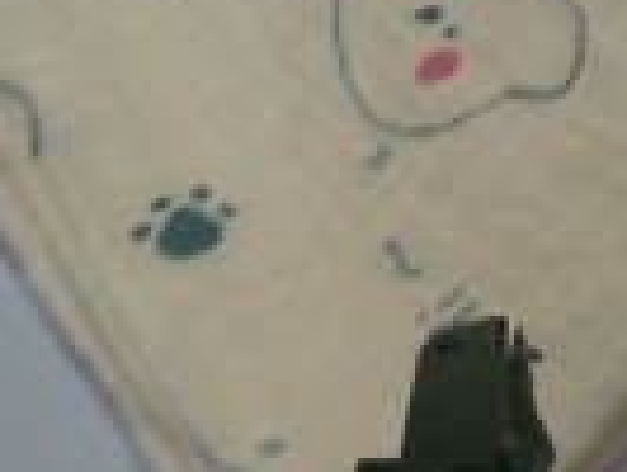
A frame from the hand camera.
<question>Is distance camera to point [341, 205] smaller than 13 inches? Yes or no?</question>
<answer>Yes.</answer>
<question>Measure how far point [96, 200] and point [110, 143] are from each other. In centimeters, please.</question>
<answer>1.4 centimeters.</answer>
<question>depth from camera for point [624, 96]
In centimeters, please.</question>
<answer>17.5 centimeters.</answer>
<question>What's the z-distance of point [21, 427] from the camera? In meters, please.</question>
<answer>0.177 meters.</answer>
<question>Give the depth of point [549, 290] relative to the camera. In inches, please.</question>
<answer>6.2 inches.</answer>
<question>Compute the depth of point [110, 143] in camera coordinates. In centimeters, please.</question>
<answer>20.8 centimeters.</answer>
